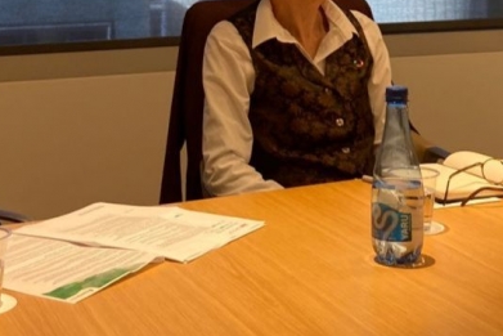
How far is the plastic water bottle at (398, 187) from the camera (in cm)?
163.2
